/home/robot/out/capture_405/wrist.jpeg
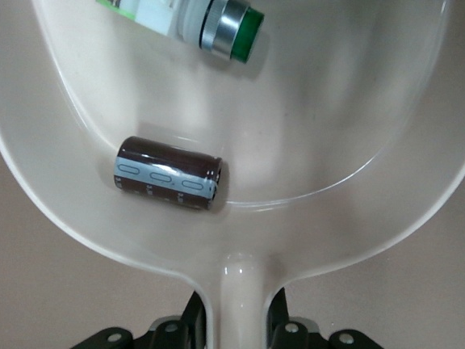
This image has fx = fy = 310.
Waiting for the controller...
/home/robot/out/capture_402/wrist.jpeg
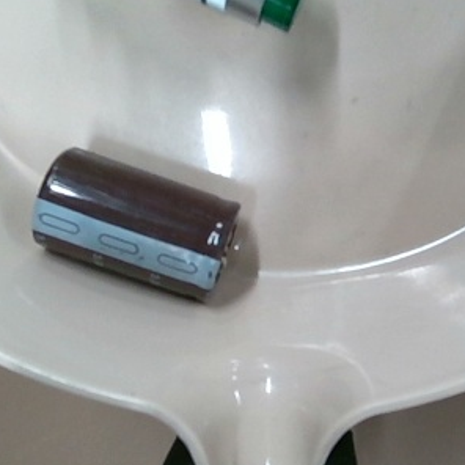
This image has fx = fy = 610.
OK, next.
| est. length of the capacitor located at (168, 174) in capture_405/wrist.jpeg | 0.06 meters |
